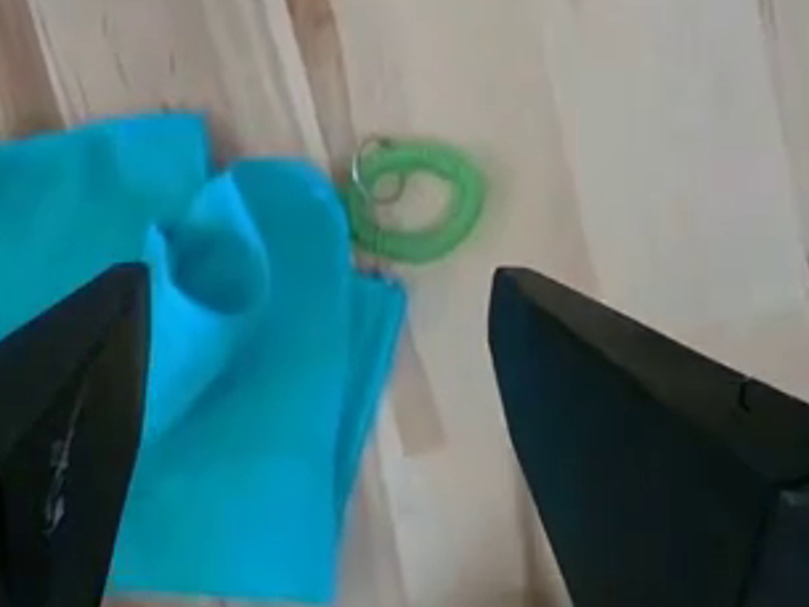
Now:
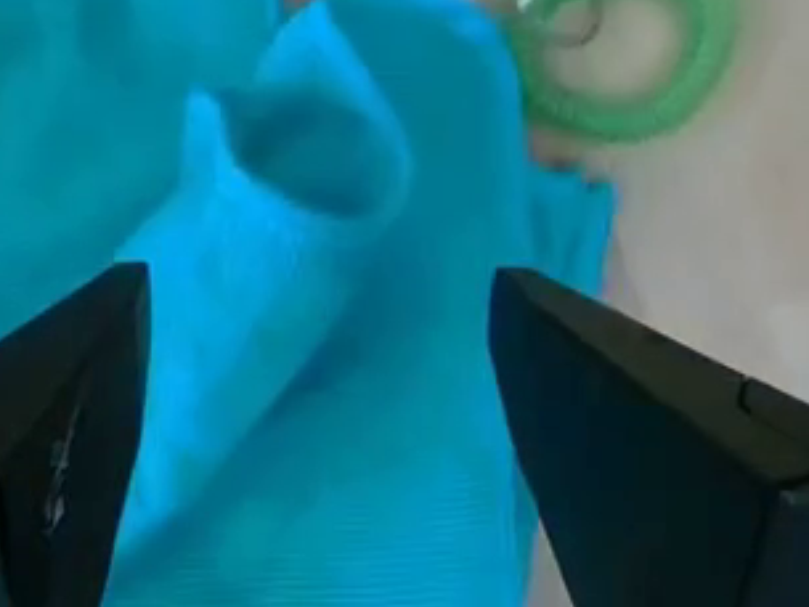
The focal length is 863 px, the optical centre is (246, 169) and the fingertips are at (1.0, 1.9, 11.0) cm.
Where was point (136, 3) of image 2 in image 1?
[120, 163]
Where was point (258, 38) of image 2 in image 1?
[192, 190]
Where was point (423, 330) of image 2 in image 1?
[282, 371]
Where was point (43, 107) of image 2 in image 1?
[57, 225]
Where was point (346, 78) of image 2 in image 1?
[241, 219]
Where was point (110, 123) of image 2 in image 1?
[97, 237]
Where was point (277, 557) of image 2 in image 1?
[181, 511]
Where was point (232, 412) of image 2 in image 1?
[161, 419]
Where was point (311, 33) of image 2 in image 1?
[223, 189]
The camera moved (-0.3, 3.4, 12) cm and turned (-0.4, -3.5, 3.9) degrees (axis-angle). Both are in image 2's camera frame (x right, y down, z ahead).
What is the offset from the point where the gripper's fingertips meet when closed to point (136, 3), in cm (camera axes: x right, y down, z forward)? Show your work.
Same point in image 1: (120, 163)
Lens distortion: small
Corrected for the turn = (120, 163) rotated by (0.4, 3.5, -3.9) degrees = (173, 164)
Shift in y = 164 - 3 = 161 px
Pixels from centre = 164 - 169 = -5 px
Depth = (focal length * move down - pixels from centre * move ahead) / shift = (863 * 3.4 - (-5) * 12) / 161 = (2934.2 - (-60)) / 161 = 2994.2 / 161 = 18.6 cm
Right of the camera = (x - centre x) * depth / focal length = (136 - 246) * 18.6 / 863 = -2.4 cm
Down from the camera = (y - centre y) * depth / focal length = (3 - 169) * 18.6 / 863 = -3.6 cm
From the fingertips = (right, down, depth) - fingertips = (-2.4, -3.6, 18.6) - (1.0, 1.9, 11.0) = (-3.4, -5.5, 7.6) cm
Between the fingers? no
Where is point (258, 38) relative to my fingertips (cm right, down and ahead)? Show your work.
Same point in image 1: (192, 190)
Lens distortion: small
Corrected for the turn = (192, 190) rotated by (0.4, 3.5, -3.9) degrees = (246, 186)
Shift in y = 186 - 38 = 148 px
Pixels from centre = 186 - 169 = 17 px
Depth = (focal length * move down - pixels from centre * move ahead) / shift = (863 * 3.4 - 17 * 12) / 148 = (2934.2 - 204) / 148 = 2730.2 / 148 = 18.4 cm
Right of the camera = (x - centre x) * depth / focal length = (258 - 246) * 18.4 / 863 = 0.3 cm
Down from the camera = (y - centre y) * depth / focal length = (38 - 169) * 18.4 / 863 = -2.8 cm
From the fingertips = (right, down, depth) - fingertips = (0.3, -2.8, 18.4) - (1.0, 1.9, 11.0) = (-0.7, -4.7, 7.4) cm
Between the fingers? no
